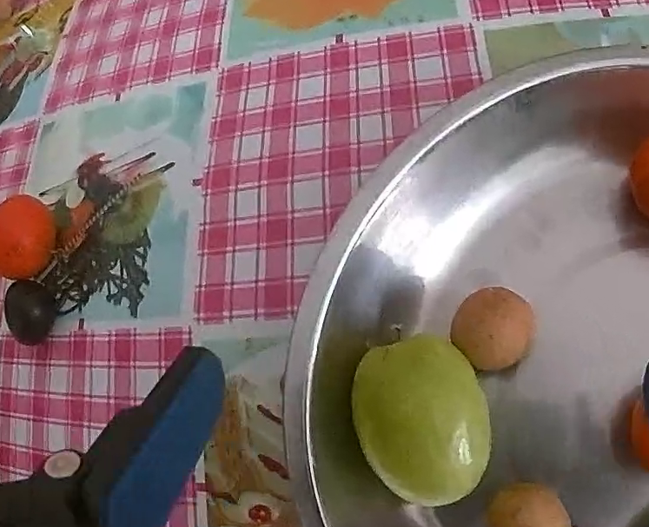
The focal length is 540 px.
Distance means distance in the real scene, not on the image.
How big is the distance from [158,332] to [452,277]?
4.61 inches

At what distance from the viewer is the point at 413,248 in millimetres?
174

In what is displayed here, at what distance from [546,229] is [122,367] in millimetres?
175

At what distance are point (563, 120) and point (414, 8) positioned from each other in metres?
0.097

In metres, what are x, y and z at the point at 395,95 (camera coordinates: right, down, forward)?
(0.028, -0.069, 0.211)

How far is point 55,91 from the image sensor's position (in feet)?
0.918

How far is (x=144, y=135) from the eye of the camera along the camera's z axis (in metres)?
0.245

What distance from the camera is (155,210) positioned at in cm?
22.7

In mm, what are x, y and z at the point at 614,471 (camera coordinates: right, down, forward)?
(89, 70, 143)

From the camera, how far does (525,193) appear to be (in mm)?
177

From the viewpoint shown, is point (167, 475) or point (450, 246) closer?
point (167, 475)

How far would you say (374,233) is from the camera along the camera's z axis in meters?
0.163

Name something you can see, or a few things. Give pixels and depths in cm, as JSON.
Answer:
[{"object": "steel bowl", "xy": [520, 121], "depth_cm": 16.6}, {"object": "green fruit", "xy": [422, 420], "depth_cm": 13.6}]

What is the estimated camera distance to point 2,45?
12.76 inches

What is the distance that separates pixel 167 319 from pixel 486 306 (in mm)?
125

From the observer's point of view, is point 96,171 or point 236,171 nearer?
point 236,171

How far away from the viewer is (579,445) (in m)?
0.150

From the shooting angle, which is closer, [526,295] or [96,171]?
[526,295]
